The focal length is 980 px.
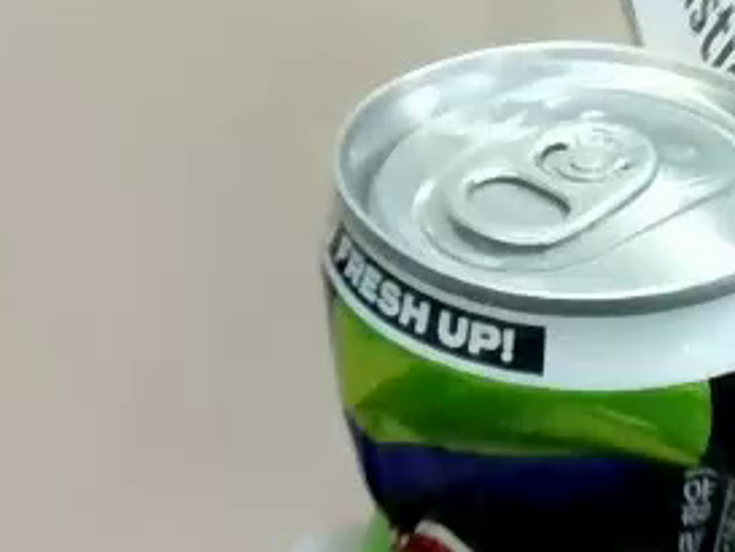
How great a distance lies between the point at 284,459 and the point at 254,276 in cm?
5.9

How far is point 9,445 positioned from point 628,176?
202mm

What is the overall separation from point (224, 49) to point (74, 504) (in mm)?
173

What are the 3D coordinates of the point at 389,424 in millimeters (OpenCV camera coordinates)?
(2, 15, 100)

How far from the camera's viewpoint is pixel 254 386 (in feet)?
0.847

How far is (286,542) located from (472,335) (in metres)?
0.157

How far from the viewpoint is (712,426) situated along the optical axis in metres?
0.090

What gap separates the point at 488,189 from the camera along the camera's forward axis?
98 millimetres

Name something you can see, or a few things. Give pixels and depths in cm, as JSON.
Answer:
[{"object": "crushed can", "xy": [582, 351], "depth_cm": 8.7}]

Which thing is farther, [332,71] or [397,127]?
[332,71]

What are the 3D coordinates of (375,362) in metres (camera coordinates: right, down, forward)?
(0.001, 0.009, 0.098)

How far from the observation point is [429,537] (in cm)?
10.6

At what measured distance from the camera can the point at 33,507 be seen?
0.236 meters

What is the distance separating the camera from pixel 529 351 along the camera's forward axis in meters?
0.089

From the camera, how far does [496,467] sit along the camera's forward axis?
9.7 cm

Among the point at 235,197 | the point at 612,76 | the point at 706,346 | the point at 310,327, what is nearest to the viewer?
the point at 706,346

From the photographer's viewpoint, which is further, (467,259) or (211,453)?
(211,453)

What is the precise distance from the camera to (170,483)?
0.790 ft
